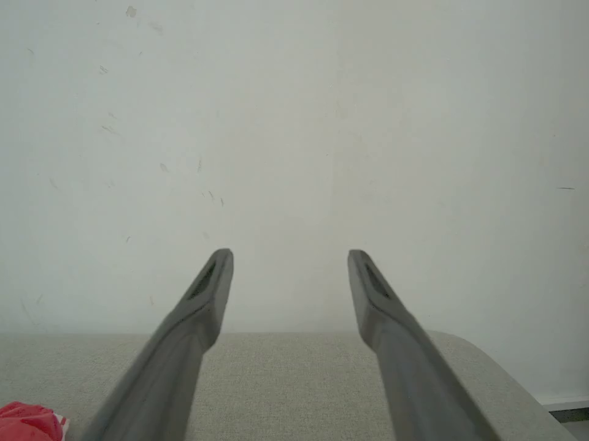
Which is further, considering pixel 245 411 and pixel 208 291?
pixel 245 411

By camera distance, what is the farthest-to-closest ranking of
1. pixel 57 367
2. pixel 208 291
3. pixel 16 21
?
pixel 16 21, pixel 57 367, pixel 208 291

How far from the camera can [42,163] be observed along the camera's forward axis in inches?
20.45

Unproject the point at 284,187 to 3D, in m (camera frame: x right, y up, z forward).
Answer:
(-0.019, 0.060, 0.542)

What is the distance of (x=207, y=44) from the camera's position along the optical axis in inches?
19.05

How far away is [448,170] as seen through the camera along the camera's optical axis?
541 millimetres

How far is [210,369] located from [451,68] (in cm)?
59.0

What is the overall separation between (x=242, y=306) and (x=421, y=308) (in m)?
0.361

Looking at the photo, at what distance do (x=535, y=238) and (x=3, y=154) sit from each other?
989mm

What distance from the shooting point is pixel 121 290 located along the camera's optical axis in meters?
0.585

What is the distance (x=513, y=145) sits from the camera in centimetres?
53.0

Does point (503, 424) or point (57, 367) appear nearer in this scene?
point (503, 424)

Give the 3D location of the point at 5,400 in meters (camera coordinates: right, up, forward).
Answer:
(-0.319, -0.199, 0.315)

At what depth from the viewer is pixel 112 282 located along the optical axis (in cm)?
58.0

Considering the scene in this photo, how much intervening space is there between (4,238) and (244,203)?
1.519 feet

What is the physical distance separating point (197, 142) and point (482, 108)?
49.4 centimetres

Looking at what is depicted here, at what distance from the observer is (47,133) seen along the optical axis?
0.507 metres

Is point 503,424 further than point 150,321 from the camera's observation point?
No

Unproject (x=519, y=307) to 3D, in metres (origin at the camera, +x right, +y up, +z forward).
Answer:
(0.459, -0.177, 0.610)

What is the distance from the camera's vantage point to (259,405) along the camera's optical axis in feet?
1.070

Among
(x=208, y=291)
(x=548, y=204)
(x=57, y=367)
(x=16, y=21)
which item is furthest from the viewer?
(x=548, y=204)

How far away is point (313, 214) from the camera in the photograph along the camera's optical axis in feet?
1.826

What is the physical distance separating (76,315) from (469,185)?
797 mm
